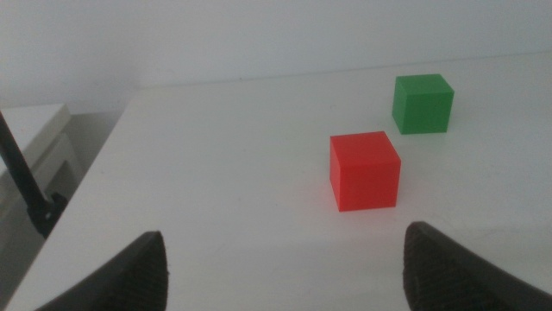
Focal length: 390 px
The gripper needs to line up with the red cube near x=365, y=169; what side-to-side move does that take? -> 0.068 m to the right to line up with the red cube near x=365, y=169.
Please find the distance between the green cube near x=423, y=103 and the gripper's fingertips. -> My estimate: 0.355 m.
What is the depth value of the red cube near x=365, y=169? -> The camera is 0.316 m from the red cube near x=365, y=169.
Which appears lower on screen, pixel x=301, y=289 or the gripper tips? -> In the picture, pixel x=301, y=289 appears lower than the gripper tips.
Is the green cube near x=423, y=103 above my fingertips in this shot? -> Yes.
